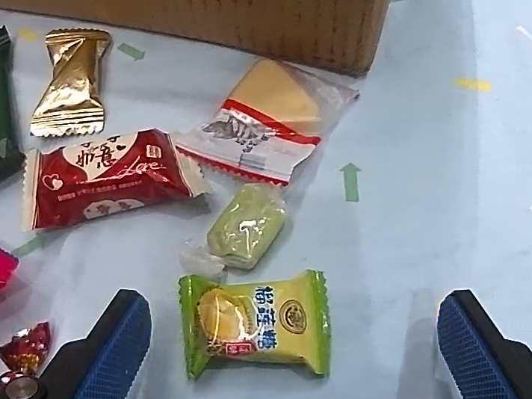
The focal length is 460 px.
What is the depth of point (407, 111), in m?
0.171
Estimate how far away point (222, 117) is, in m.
0.156
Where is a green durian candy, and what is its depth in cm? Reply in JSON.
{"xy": [257, 325], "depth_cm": 11.7}
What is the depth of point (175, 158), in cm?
14.6
